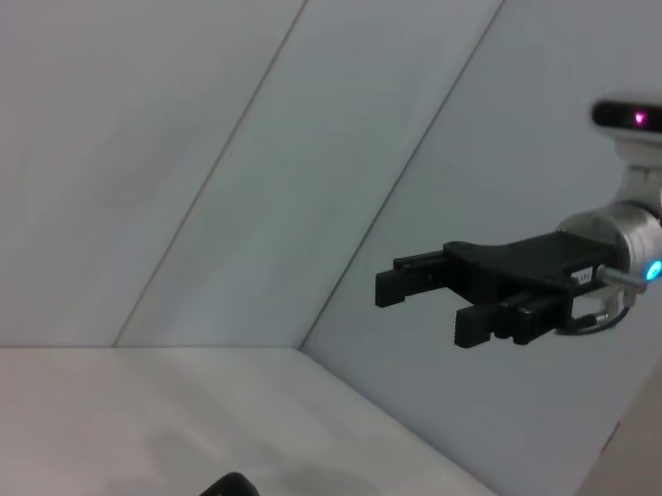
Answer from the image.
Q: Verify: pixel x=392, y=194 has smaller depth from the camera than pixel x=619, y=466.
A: yep
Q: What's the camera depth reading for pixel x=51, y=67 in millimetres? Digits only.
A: 413
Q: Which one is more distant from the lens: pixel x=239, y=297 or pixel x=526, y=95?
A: pixel x=526, y=95
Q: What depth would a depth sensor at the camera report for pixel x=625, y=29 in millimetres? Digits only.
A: 843
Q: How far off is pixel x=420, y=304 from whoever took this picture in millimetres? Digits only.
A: 893
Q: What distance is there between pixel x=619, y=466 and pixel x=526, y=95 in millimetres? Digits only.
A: 1175
